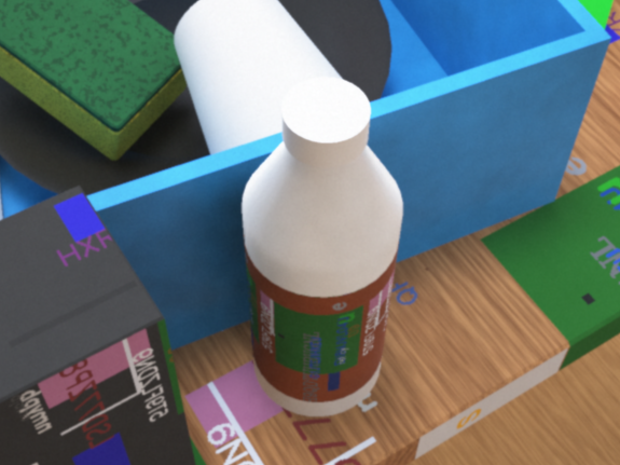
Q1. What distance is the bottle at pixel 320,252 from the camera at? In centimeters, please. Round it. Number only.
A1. 35

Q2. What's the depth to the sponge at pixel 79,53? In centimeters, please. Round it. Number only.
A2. 48

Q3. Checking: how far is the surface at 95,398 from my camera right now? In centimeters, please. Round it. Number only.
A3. 31

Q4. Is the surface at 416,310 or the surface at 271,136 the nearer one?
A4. surface at 271,136

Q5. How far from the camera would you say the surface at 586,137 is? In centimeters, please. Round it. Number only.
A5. 55

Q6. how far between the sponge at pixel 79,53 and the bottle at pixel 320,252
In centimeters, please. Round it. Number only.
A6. 20

